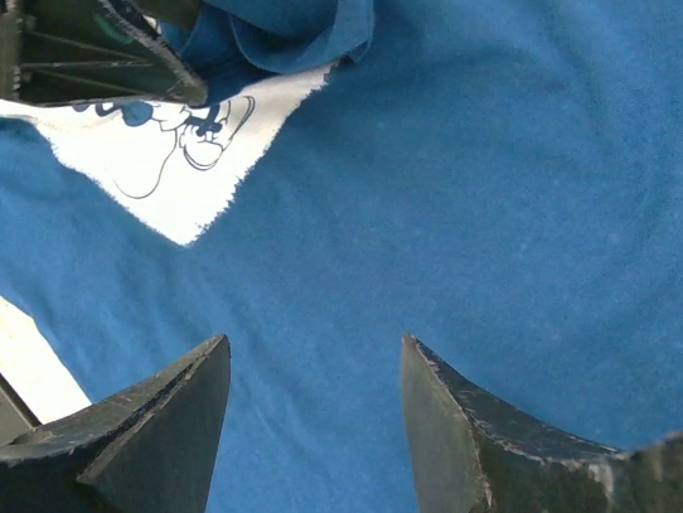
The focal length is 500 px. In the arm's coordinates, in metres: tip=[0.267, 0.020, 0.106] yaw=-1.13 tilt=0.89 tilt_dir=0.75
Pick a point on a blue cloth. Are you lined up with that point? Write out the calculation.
Blue cloth: pixel (494, 188)
Going straight down, the gripper lands at: (391, 318)
Error right in the picture: about 0.047 m
Error up in the picture: about 0.059 m
Picture right, in the arm's axes = (cos(yaw), sin(yaw)) = (cos(-1.13), sin(-1.13)) = (0.427, -0.904)
Picture up, in the arm's axes = (-sin(yaw), cos(yaw)) = (0.904, 0.427)
Move = error right * picture right + error up * picture up = 0.047 * (0.427, -0.904) + 0.059 * (0.904, 0.427) = (0.073, -0.017) m
Goal = tip + move = (0.267, 0.020) + (0.073, -0.017) = (0.340, 0.003) m
Length of the move = sqrt(0.073^2 + (-0.017)^2) = 0.075 m
Lined up (within 0.02 m)? 0.075 >= 0.02, so no
